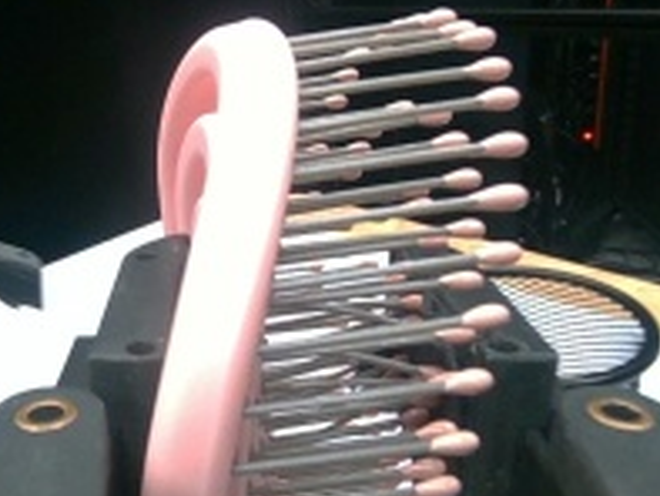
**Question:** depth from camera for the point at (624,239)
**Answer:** 202 centimetres

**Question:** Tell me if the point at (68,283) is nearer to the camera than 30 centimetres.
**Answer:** nope

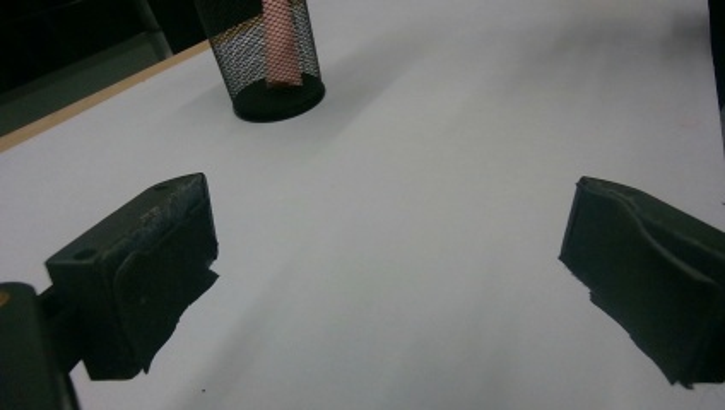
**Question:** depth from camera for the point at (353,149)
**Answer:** 26 centimetres

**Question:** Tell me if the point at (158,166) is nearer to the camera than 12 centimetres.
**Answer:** nope

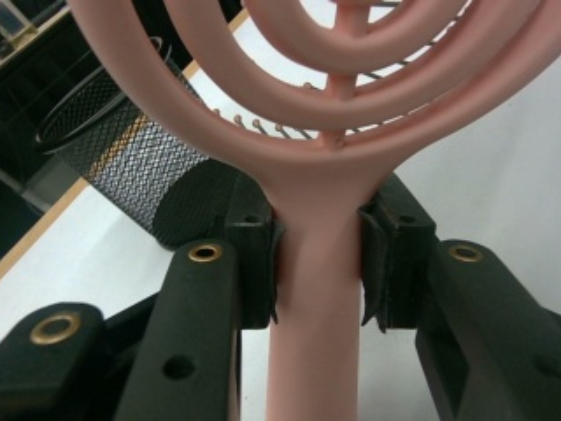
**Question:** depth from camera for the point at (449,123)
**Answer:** 7 centimetres

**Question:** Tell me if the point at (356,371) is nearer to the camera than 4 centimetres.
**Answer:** nope

